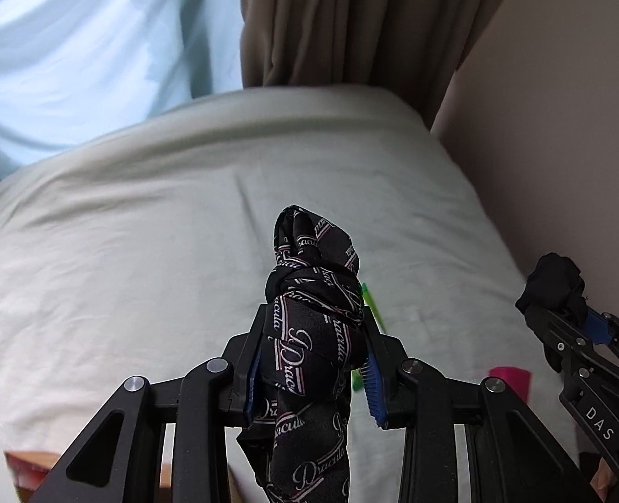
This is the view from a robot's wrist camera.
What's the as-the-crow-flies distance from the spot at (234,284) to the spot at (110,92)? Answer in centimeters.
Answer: 58.3 centimeters
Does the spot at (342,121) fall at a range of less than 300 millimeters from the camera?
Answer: no
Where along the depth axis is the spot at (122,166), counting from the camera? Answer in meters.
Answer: 0.401 meters
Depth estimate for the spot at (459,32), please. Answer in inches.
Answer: 16.7 inches
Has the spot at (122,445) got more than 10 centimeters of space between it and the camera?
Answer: no
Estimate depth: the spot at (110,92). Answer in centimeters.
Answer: 47.2 centimeters
